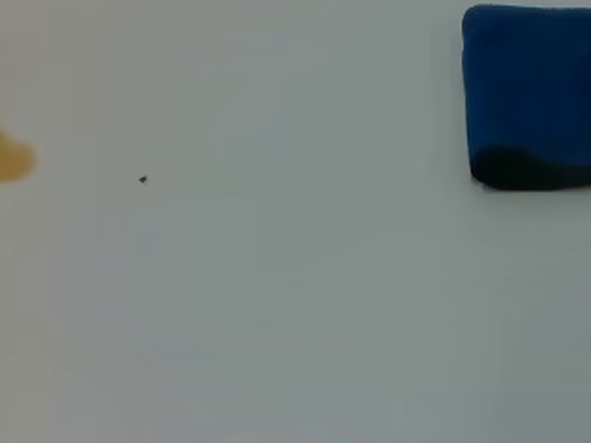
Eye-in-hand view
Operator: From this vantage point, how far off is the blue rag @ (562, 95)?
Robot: approximately 592 millimetres
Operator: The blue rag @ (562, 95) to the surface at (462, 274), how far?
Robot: approximately 118 millimetres
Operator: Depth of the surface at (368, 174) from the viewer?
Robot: approximately 592 millimetres
